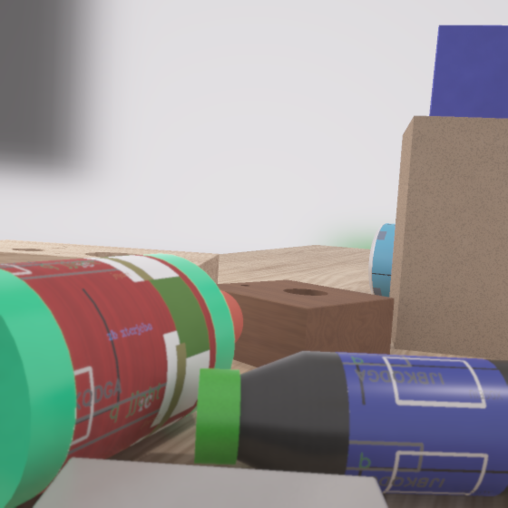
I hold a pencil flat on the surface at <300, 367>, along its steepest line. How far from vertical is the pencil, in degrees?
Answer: 59
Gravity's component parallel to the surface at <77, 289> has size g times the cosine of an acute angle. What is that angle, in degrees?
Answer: 56
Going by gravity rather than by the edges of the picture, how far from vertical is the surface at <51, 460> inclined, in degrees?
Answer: 20
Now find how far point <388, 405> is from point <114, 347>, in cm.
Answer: 8.3
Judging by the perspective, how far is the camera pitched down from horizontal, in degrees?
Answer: 4
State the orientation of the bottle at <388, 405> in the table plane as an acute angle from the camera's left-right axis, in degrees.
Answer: 4
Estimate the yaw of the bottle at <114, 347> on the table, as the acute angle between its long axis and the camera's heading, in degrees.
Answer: 26
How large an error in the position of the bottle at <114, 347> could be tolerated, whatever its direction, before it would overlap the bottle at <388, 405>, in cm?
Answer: 0.4
